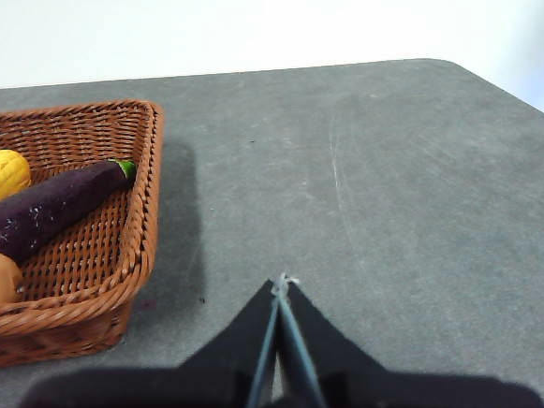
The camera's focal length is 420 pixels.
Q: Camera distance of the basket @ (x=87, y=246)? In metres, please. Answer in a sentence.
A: The basket @ (x=87, y=246) is at a depth of 0.322 metres.
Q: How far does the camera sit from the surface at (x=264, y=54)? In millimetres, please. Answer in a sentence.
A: From where the picture was taken, the surface at (x=264, y=54) is about 706 millimetres away.
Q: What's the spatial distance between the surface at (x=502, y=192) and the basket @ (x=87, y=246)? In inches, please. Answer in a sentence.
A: A string stretched from the surface at (x=502, y=192) to the basket @ (x=87, y=246) would measure 14.1 inches.
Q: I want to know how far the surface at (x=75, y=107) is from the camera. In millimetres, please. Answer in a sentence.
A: Relative to the camera, the surface at (x=75, y=107) sits at a depth of 413 millimetres.
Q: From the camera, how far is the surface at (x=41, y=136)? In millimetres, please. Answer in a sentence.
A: The distance between the lens and the surface at (x=41, y=136) is 413 millimetres.
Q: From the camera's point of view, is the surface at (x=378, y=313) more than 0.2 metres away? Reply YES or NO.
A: YES
